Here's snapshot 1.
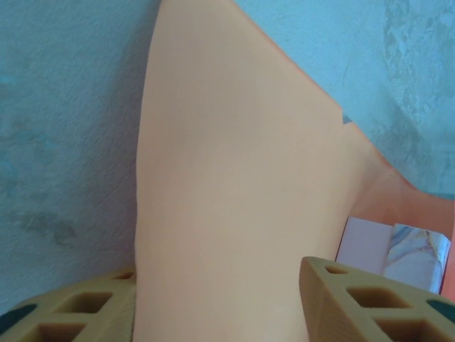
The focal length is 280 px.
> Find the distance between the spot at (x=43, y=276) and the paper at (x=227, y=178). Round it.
9 centimeters
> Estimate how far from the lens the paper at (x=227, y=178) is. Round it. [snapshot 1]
15 centimeters
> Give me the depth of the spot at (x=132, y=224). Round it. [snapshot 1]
12 centimeters
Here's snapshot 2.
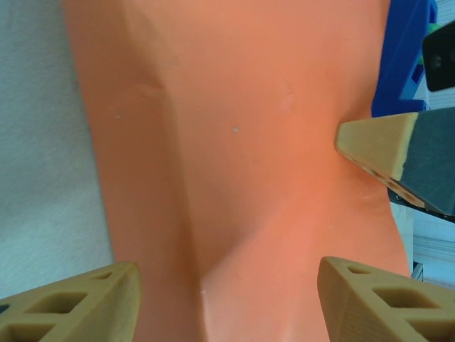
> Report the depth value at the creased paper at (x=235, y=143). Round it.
9 centimeters
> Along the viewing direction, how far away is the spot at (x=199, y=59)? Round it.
8 centimeters
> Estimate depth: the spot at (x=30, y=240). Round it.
11 centimeters
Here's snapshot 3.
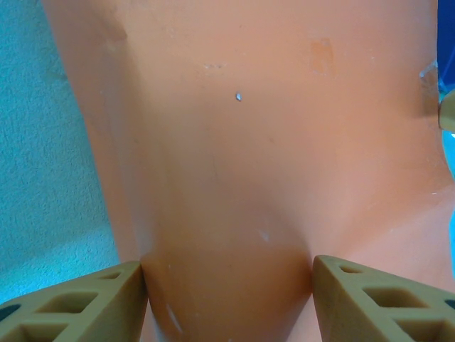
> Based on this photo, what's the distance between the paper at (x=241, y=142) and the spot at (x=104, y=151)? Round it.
7 centimeters
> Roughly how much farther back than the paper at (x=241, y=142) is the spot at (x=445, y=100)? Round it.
6 centimeters
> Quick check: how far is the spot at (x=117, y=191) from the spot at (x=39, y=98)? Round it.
5 centimeters
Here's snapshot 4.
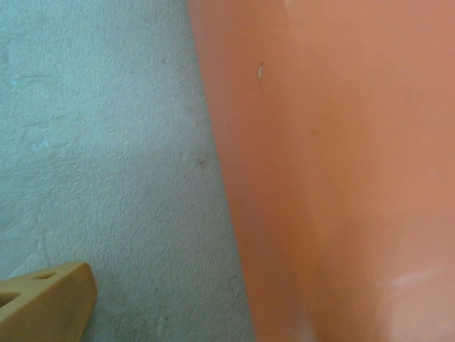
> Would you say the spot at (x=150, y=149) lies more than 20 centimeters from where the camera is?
no
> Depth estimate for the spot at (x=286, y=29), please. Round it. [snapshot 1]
17 centimeters
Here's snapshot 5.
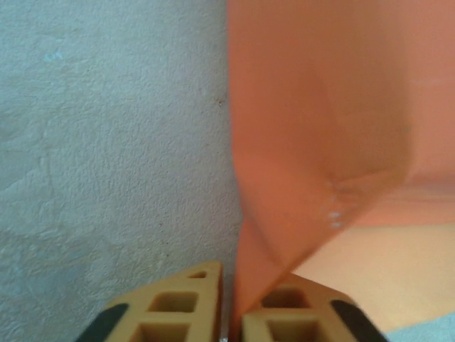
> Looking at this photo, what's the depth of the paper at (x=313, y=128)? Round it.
11 centimeters
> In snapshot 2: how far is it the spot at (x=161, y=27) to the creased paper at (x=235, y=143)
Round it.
4 centimeters
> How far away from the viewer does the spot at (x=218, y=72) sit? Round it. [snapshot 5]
10 centimeters
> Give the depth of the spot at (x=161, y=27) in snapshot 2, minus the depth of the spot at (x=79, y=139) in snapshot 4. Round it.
-2 centimeters
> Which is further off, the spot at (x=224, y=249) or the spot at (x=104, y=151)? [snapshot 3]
the spot at (x=104, y=151)
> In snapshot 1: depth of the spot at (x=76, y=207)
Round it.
11 centimeters
